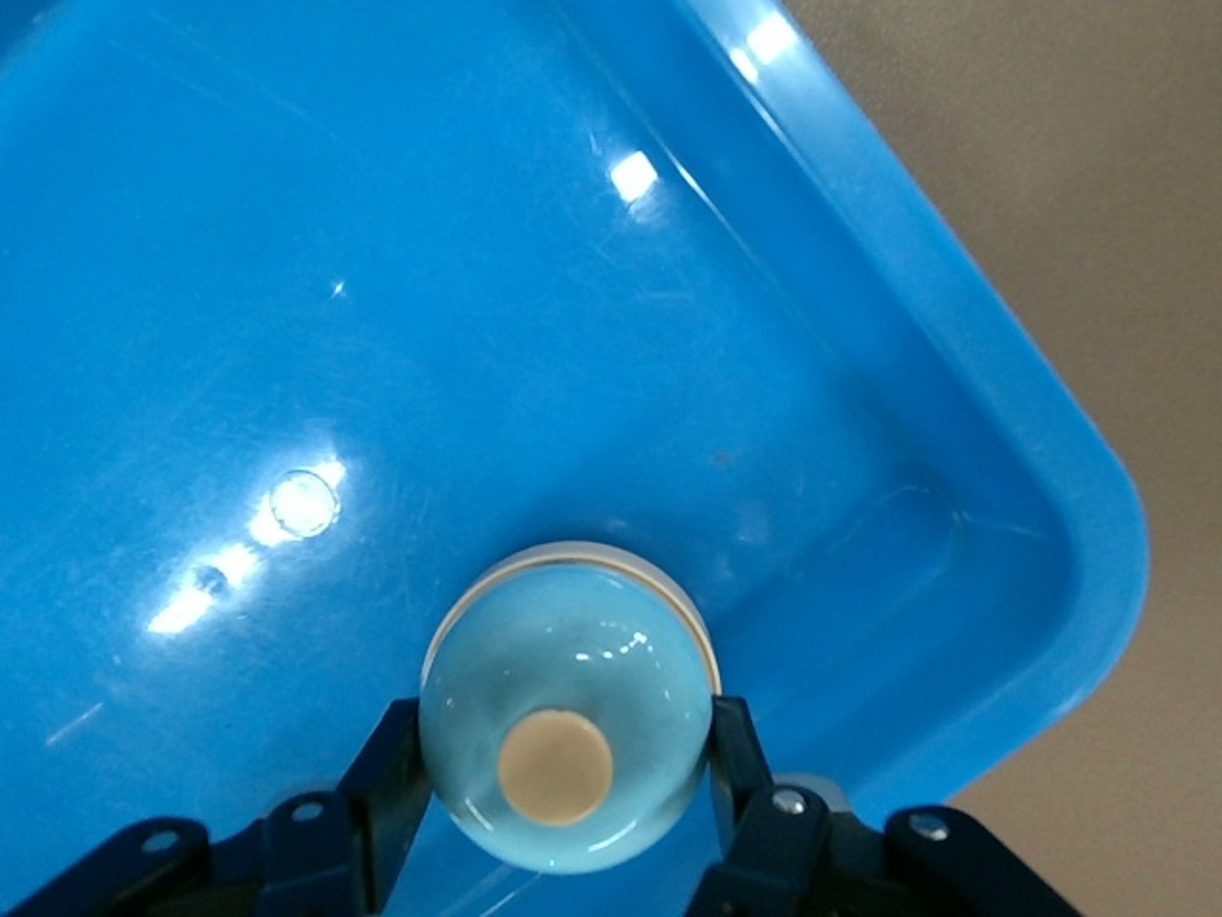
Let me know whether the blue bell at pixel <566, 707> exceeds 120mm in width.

No.

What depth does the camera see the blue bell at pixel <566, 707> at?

Approximately 0.131m.

